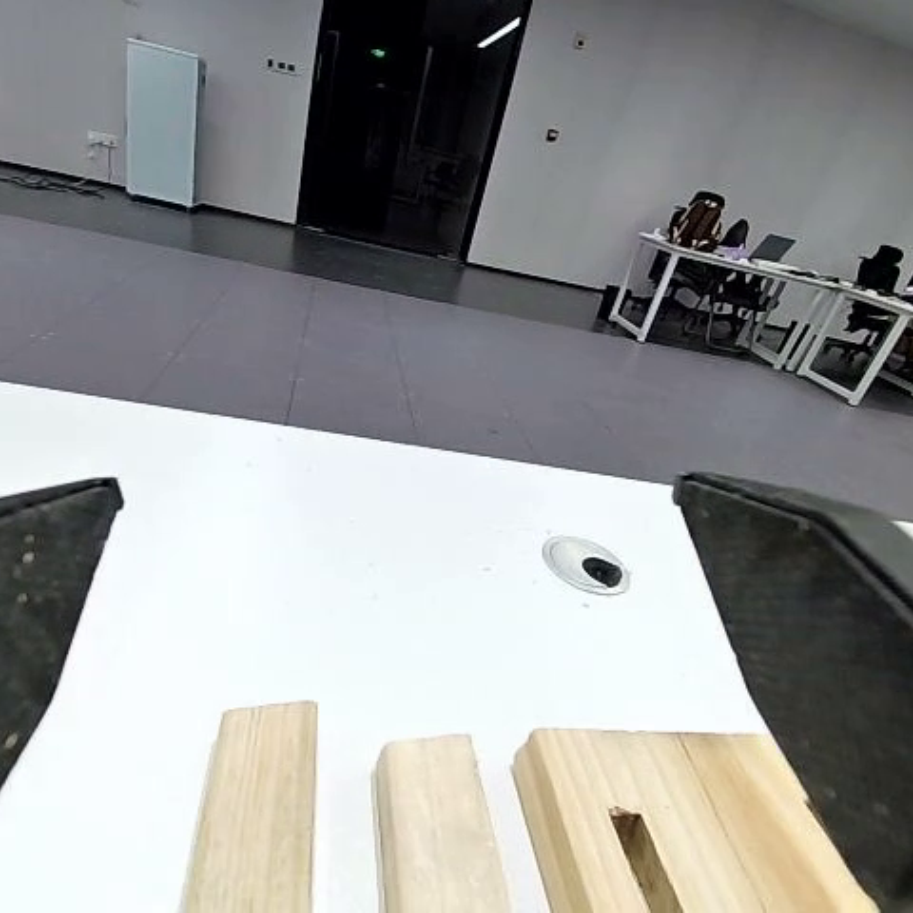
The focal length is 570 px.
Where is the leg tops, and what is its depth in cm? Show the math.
Position in the image: (253, 820)
Endpoints: (200, 805), (314, 809)
Span in pixels = √((314 - 200)² + (809 - 805)²) = 114 px
Actual span ≈ 3.9 cm
Distance = focal length × actual span / span in pixels = 570 × 3.9 / 114 = 19.5 cm
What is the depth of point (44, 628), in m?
0.08
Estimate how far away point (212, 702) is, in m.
0.25
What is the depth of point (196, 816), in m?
0.21
